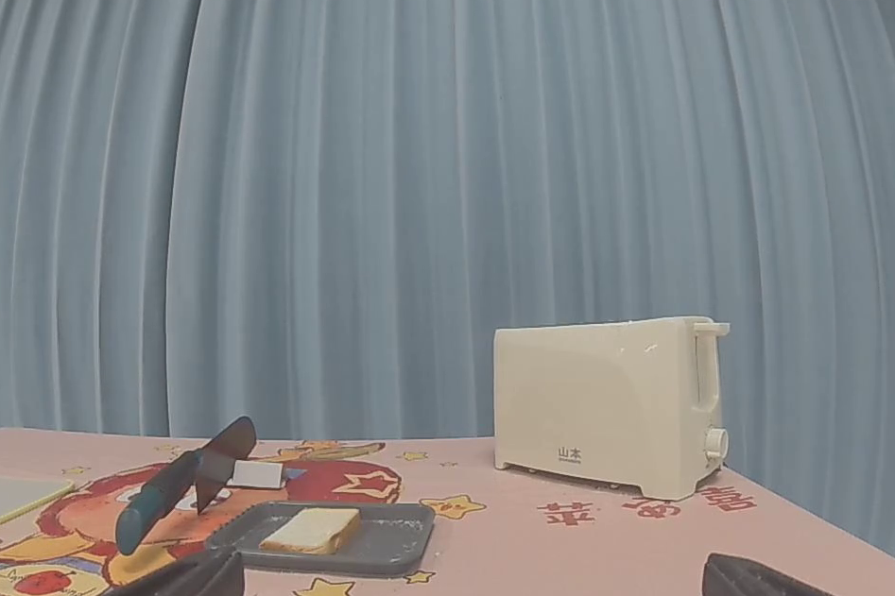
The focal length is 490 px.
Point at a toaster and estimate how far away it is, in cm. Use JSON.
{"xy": [593, 401], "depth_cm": 45.2}
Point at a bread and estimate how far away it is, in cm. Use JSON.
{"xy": [317, 532], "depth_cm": 33.4}
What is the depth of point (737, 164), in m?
1.245
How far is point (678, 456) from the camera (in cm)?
40.2
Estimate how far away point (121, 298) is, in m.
1.229
